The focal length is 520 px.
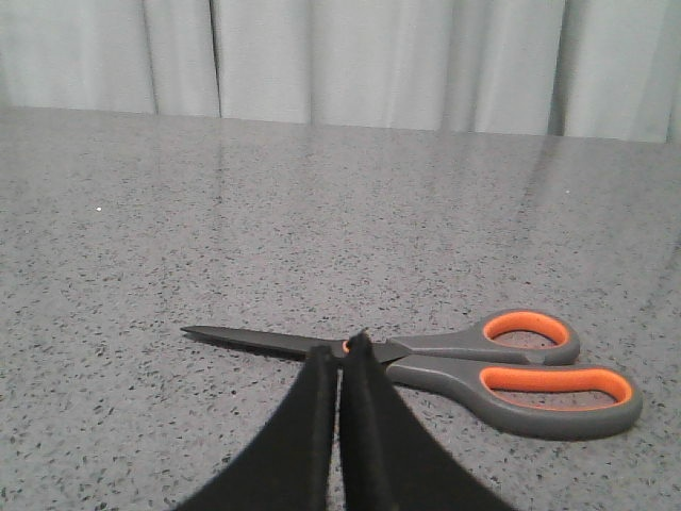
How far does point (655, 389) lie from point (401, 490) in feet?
0.74

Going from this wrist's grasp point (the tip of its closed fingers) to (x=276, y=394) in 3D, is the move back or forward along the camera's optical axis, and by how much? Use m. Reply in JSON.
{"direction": "forward", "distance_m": 0.103}

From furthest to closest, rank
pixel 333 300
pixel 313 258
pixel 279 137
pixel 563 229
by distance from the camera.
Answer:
1. pixel 279 137
2. pixel 563 229
3. pixel 313 258
4. pixel 333 300

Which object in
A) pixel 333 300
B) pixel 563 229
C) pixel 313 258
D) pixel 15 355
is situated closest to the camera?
pixel 15 355

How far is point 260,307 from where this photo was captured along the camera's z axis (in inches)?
10.83

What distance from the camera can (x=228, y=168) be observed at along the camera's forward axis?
1.519 ft

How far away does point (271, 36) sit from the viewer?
22.07 inches

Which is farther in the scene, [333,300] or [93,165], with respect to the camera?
[93,165]

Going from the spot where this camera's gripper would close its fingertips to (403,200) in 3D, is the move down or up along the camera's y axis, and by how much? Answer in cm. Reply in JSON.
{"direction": "up", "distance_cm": 6.0}

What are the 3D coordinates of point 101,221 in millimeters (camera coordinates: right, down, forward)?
(-161, -8, 354)

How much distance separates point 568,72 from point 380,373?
633 millimetres

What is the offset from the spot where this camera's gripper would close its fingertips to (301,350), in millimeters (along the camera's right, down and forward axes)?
(-17, 19, 118)

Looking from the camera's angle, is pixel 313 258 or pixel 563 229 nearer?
pixel 313 258

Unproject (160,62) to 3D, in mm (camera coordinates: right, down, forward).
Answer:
(-195, -185, 568)

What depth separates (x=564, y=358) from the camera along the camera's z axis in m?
0.24

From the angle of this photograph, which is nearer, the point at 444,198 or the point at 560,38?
the point at 444,198

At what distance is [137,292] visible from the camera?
28.1 cm

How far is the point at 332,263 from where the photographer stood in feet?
1.06

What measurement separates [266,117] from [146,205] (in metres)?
0.26

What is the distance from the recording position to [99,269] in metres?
0.30

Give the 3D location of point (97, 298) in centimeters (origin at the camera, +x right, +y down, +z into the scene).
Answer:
(-12.6, 3.3, 27.3)

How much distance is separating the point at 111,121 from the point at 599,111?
56.0 cm

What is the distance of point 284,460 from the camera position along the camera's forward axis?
71mm

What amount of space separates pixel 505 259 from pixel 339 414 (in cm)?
26.0

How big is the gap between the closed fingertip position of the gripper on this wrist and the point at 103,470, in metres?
0.12

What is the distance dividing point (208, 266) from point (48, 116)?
0.38m

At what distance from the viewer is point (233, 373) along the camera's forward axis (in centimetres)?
22.9
